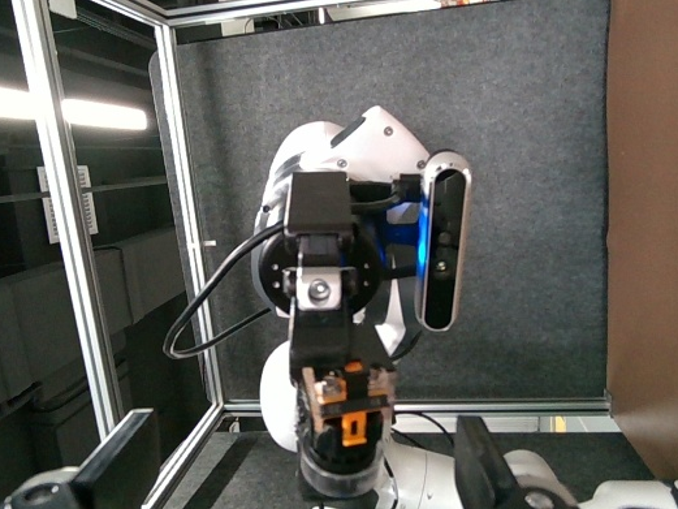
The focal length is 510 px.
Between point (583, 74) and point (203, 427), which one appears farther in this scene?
point (203, 427)

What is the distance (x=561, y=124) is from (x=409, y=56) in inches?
17.69

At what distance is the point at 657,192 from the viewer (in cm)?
104.2

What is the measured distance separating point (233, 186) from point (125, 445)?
1451mm

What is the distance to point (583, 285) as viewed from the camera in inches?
55.12

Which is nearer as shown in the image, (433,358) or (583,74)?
(583,74)

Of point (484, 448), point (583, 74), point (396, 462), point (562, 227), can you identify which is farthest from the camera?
point (562, 227)

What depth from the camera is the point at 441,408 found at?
150.7cm

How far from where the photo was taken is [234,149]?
1.510m

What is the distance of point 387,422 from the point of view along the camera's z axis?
0.194 meters

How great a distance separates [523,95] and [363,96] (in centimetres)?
43.4

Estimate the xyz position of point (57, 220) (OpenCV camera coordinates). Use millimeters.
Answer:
(-517, -62, 925)

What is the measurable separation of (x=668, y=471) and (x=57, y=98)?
1.442 meters

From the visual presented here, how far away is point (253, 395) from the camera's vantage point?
5.412 ft

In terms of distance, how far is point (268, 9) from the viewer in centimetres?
132.0

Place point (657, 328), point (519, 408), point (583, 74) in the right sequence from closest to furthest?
point (657, 328), point (583, 74), point (519, 408)

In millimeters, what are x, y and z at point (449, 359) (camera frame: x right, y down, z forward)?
(336, 319, 1532)

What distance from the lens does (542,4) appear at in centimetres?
127.8

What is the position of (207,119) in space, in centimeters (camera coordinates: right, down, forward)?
(-39.6, -40.9, 151.1)

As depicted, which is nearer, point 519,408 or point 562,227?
point 562,227

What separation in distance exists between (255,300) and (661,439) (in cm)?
111.1

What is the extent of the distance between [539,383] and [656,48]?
3.085 feet

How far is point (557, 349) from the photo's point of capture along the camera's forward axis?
1457 millimetres
